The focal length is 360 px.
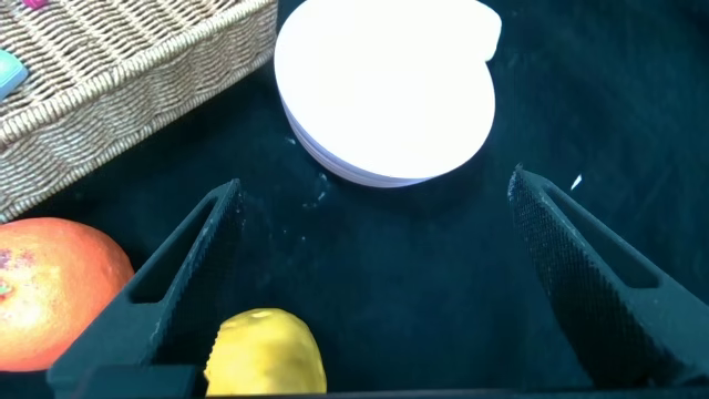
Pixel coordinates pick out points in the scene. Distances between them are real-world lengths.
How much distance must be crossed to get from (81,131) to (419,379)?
0.257 metres

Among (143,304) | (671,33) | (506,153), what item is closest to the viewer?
(143,304)

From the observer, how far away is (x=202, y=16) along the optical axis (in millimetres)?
291

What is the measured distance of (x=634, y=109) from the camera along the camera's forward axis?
389mm

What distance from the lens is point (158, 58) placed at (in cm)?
20.3

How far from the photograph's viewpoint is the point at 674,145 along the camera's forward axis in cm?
38.3

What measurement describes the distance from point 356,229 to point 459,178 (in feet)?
0.338

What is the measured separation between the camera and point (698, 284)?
12.78 inches

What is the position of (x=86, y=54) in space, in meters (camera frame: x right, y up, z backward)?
(-0.186, 0.102, -0.253)

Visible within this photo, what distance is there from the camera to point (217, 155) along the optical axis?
259 millimetres

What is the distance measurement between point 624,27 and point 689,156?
0.585 feet

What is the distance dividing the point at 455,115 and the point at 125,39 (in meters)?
0.249

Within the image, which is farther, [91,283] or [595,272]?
[91,283]

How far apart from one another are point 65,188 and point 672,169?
0.539 m

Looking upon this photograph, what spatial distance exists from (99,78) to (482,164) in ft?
0.921

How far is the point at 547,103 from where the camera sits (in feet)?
1.182

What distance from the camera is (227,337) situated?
0.178 meters

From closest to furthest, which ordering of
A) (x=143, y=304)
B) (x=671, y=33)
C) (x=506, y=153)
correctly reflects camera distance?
(x=143, y=304) → (x=506, y=153) → (x=671, y=33)

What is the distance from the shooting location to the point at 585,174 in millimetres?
338

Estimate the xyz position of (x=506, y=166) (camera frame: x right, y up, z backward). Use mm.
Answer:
(142, 28, -318)

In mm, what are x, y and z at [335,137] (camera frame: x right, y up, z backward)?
(-7, 35, -209)

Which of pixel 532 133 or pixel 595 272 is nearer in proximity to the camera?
pixel 595 272

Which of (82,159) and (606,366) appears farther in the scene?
(82,159)
